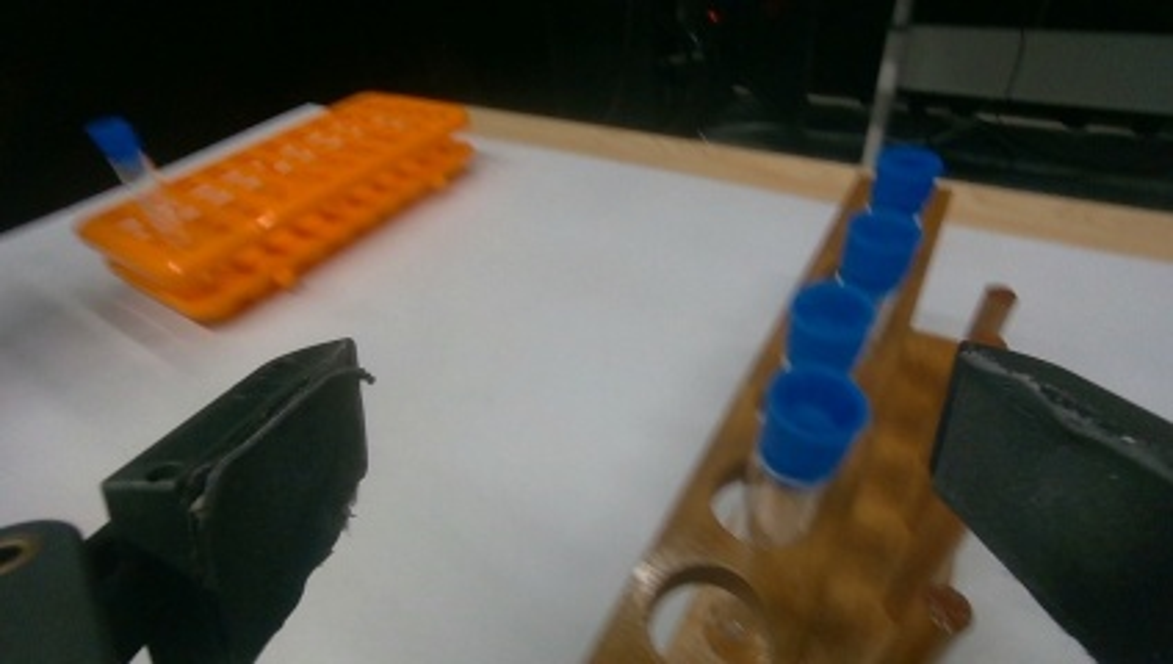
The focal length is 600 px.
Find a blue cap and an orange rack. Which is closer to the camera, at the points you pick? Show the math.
Blue cap: pixel (817, 402), depth ≈ 10.4 cm
Orange rack: pixel (208, 242), depth ≈ 33.7 cm
Comparison: 10.4 < 33.7
Closer to the camera: blue cap
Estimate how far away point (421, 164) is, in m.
0.444
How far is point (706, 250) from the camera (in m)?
0.363
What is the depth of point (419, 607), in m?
0.211
